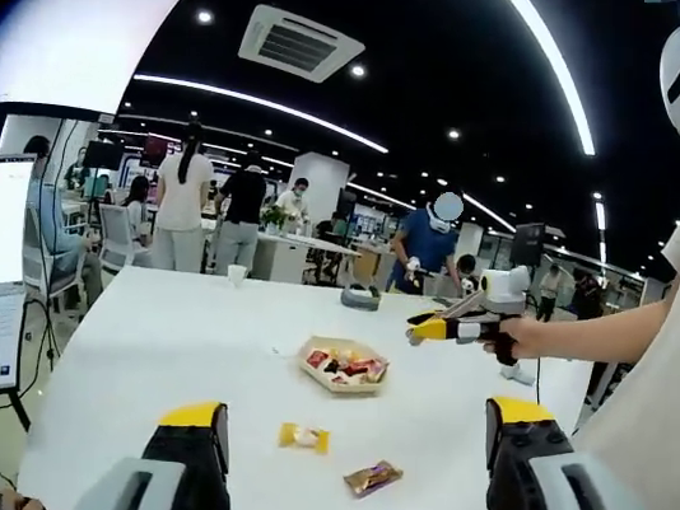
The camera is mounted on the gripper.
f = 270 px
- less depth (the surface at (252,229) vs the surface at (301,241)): The surface at (252,229).
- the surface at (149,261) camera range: 1.8m.
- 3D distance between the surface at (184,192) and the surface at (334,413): 1.8m.
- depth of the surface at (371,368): 0.6m.
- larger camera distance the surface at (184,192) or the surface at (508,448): The surface at (184,192).
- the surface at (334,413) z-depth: 0.4m.
